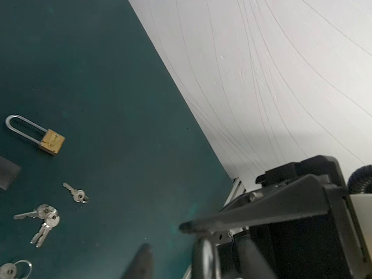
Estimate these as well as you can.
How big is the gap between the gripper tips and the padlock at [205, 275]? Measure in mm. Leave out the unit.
17
